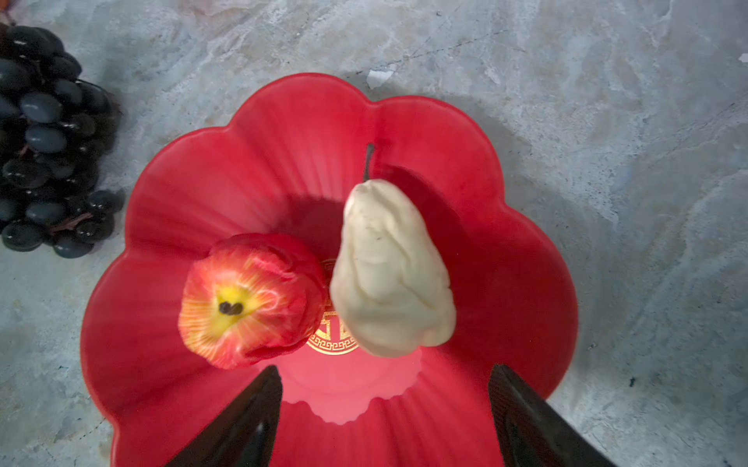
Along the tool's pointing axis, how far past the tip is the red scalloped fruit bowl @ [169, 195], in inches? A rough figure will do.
About 4 in along the axis.

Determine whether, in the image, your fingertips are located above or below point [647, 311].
The fingertips appear below point [647, 311] in the image.

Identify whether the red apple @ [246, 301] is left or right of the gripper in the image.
Confirmed: left.

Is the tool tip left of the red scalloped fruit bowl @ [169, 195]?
no

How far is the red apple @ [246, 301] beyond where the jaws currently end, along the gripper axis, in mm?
Roughly 32 mm.

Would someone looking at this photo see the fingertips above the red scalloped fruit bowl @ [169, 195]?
No.

